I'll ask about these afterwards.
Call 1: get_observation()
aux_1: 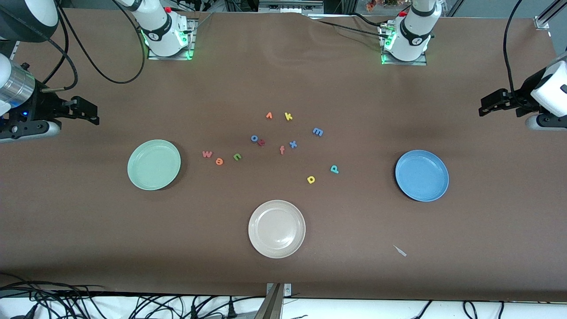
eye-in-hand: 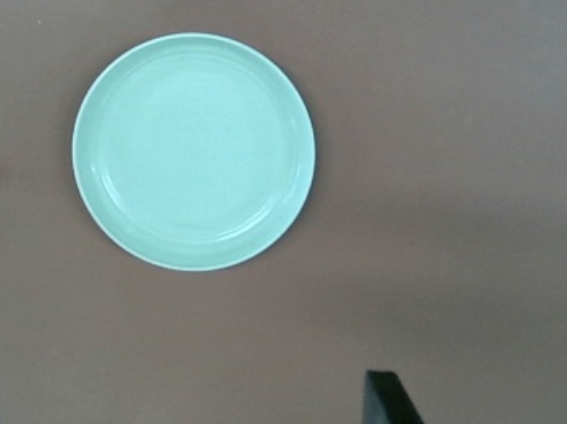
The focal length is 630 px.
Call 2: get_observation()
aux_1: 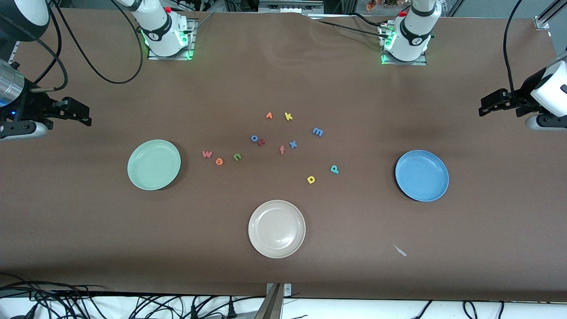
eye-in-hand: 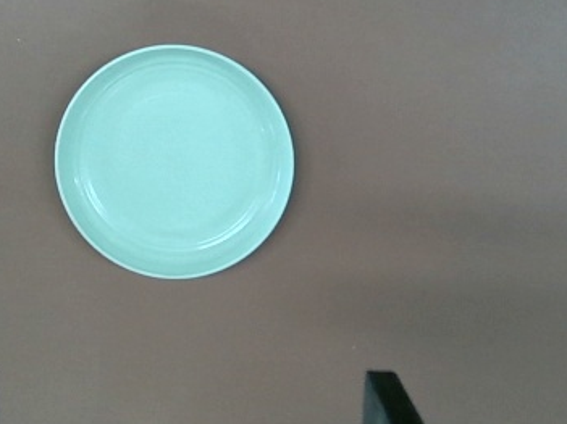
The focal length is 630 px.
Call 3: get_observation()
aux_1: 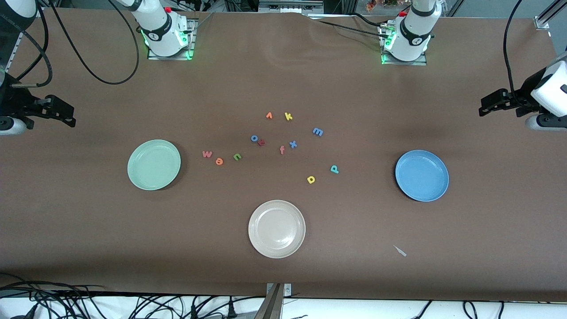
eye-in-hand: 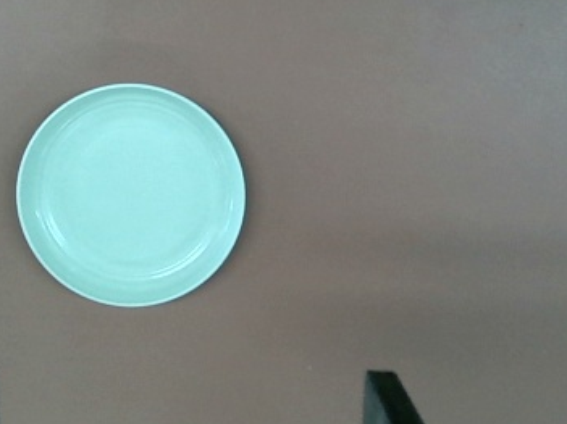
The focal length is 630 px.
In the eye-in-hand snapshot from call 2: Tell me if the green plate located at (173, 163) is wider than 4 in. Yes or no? Yes.
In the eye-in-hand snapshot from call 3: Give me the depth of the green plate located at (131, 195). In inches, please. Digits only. 22.3
